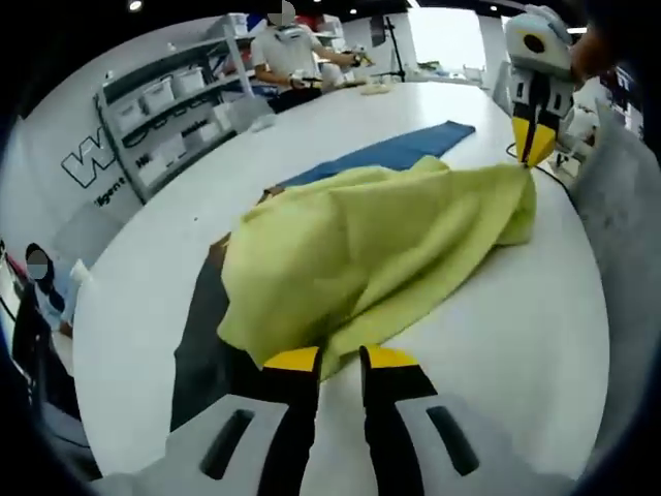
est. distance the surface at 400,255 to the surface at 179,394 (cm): 21.5
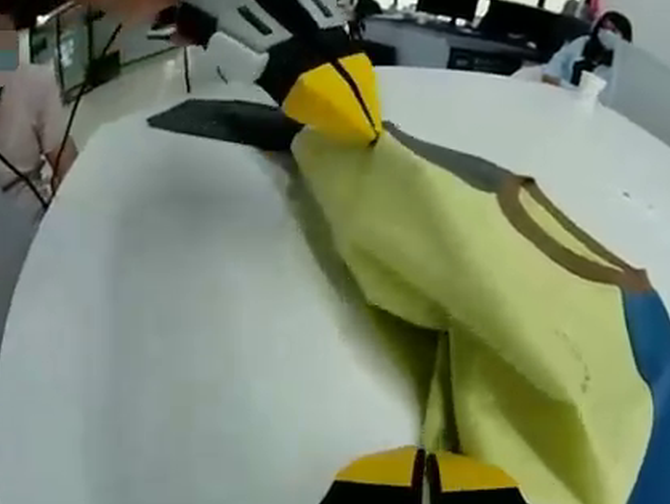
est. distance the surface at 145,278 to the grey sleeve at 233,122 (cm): 22.7
